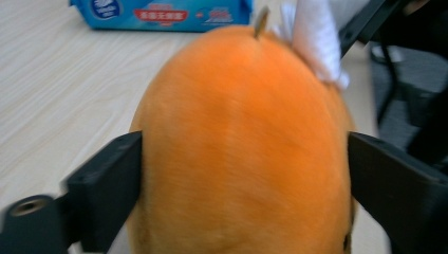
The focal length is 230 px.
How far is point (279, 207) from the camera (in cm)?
7.0
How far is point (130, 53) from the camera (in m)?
0.257
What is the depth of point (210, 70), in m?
0.082
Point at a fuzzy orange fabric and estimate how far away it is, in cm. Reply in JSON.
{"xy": [244, 124], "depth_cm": 7.4}
